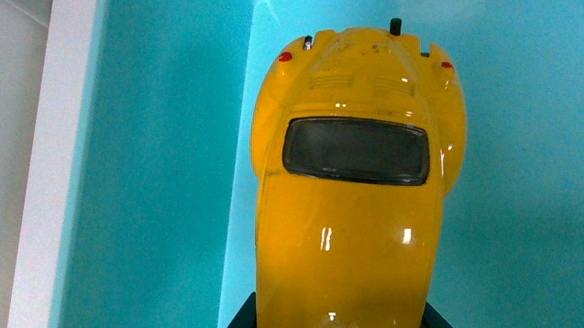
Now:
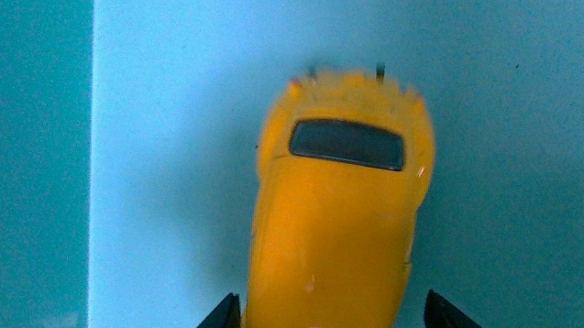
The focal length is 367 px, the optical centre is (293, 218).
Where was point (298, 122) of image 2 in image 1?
moved
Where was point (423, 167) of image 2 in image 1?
moved
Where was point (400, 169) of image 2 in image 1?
moved
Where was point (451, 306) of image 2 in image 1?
on the gripper
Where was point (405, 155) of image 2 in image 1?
moved
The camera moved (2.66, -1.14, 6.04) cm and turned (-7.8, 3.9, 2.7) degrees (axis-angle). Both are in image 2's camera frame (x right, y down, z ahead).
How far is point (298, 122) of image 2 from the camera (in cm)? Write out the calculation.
Same point in image 1: it moved, so can't triangulate
Estimated depth ≈ 9.0 cm
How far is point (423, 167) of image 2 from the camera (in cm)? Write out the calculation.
Same point in image 1: it moved, so can't triangulate
Estimated depth ≈ 9.4 cm
